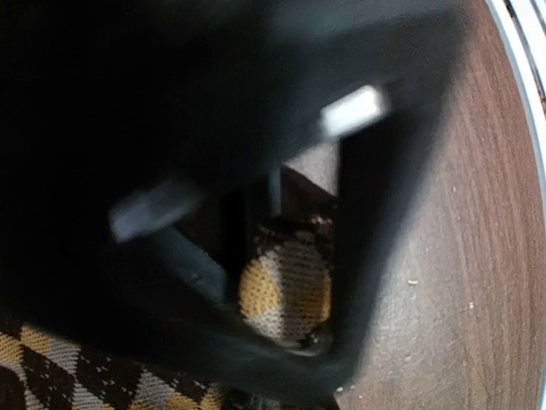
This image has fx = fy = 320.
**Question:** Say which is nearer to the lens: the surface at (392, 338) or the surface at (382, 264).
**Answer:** The surface at (382, 264) is nearer the lens.

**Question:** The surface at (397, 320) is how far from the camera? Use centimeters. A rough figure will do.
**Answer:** The camera is 11 cm from the surface at (397, 320).

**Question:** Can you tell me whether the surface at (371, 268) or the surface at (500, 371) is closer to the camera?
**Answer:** Going with the surface at (371, 268).

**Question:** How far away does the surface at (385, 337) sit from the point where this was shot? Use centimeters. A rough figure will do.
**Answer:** Approximately 11 cm.

